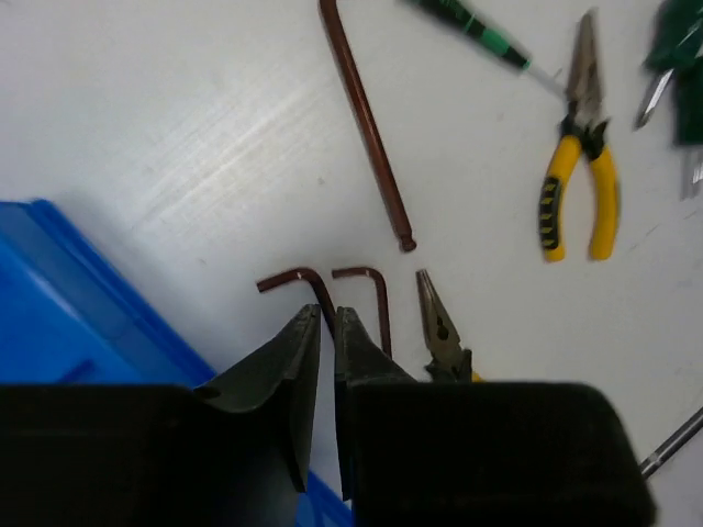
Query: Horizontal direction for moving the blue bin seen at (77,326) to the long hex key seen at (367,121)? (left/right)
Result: Right
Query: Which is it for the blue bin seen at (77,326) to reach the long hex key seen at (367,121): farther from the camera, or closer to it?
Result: Farther
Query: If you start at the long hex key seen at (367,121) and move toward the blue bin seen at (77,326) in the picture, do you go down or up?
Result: Down
